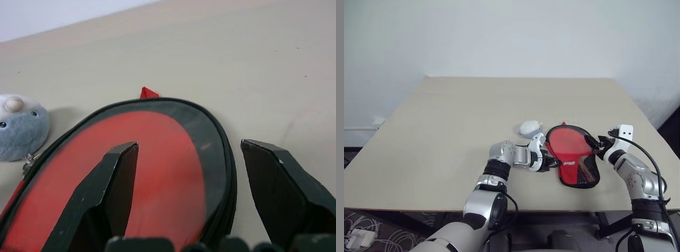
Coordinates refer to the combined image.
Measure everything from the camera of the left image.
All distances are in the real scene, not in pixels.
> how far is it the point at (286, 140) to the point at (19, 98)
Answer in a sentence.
distance from the point at (286, 140) to the point at (19, 98) is roughly 275 millimetres
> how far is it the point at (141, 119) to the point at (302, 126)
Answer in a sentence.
distance from the point at (141, 119) to the point at (302, 126) is roughly 144 millimetres
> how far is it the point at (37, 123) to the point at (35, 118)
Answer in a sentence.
distance from the point at (37, 123) to the point at (35, 118) is roughly 6 millimetres
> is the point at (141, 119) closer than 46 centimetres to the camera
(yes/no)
yes
